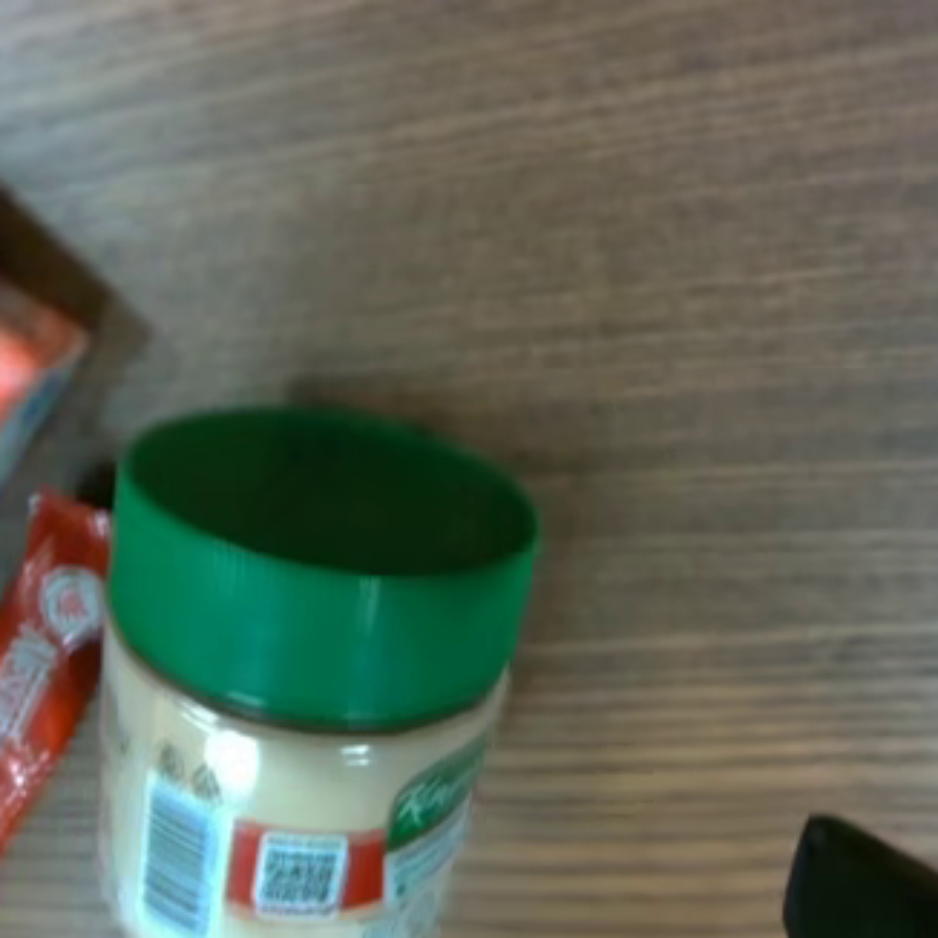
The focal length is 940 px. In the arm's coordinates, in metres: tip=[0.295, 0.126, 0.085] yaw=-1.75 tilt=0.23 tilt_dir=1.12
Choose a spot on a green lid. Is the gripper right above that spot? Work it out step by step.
Green lid: pixel (326, 542)
Going straight down, the gripper lands at: (392, 692)
Error right in the image ≈ -0.010 m
Error up in the image ≈ 0.017 m
Image right, in the arm's axes = (cos(yaw), sin(yaw)) = (cos(-1.75), sin(-1.75)) = (-0.178, -0.984)
Image up, in the arm's axes = (-sin(yaw), cos(yaw)) = (0.984, -0.178)
Move = error right × image right + error up × image up = -0.010 × (-0.178, -0.984) + 0.017 × (0.984, -0.178) = (0.019, 0.007) m
Goal = tip + move = (0.295, 0.126) + (0.019, 0.007) = (0.314, 0.133) m
Distance to move = √(0.019² + 0.007²) = 0.02025 m
Lined up (within 0.02 m)? 0.02025 ≥ 0.02, so no
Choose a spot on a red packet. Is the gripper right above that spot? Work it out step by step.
Red packet: pixel (24, 680)
Going straight down, the gripper lands at: (392, 692)
Error right in the image ≈ -0.089 m
Error up in the image ≈ -0.041 m
Image right, in the arm's axes = (cos(yaw), sin(yaw)) = (cos(-1.75), sin(-1.75)) = (-0.178, -0.984)
Image up, in the arm's axes = (-sin(yaw), cos(yaw)) = (0.984, -0.178)
Move = error right × image right + error up × image up = -0.089 × (-0.178, -0.984) + (-0.041) × (0.984, -0.178) = (-0.025, 0.095) m
Goal = tip + move = (0.295, 0.126) + (-0.025, 0.095) = (0.270, 0.221) m
Distance to move = √((-0.025)² + 0.095²) = 0.098 m
Lined up (within 0.02 m)? 0.098 ≥ 0.02, so no
